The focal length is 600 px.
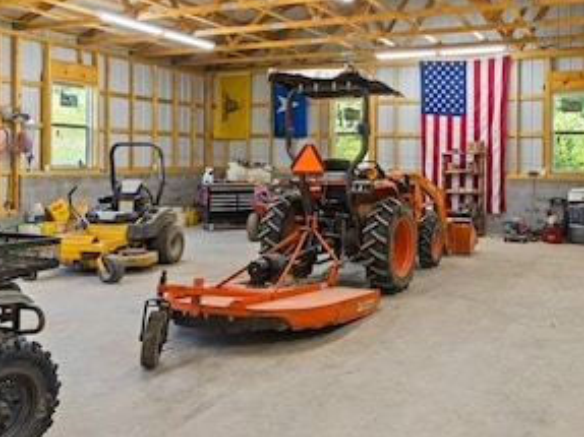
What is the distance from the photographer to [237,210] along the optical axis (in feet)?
43.7

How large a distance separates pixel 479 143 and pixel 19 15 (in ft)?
30.0

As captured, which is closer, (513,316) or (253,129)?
(513,316)

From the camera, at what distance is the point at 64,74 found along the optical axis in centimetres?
1234

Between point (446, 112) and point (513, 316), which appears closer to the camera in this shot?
point (513, 316)

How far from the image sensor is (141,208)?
345 inches

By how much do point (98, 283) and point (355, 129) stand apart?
774cm

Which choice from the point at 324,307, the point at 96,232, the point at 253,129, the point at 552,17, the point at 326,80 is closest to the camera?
the point at 324,307

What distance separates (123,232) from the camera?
8.25 m

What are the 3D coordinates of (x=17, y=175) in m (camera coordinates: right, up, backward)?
(-4.89, 0.84, -11.67)

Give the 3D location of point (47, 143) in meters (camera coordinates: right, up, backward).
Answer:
(-4.60, 1.51, -12.19)

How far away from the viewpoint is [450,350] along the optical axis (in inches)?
181

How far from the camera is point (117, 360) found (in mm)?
4671

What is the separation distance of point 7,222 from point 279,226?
7.15 meters

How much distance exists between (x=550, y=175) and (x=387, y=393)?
9.44 meters

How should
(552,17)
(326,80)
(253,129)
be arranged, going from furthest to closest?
1. (253,129)
2. (552,17)
3. (326,80)

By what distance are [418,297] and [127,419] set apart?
3619 mm

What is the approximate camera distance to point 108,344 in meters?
5.06

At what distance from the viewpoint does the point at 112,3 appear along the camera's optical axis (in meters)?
11.1

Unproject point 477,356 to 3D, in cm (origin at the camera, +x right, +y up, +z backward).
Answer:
(140, -102, -445)

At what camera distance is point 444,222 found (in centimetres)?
885

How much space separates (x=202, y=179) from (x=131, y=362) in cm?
993

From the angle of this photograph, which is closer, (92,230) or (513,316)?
(513,316)
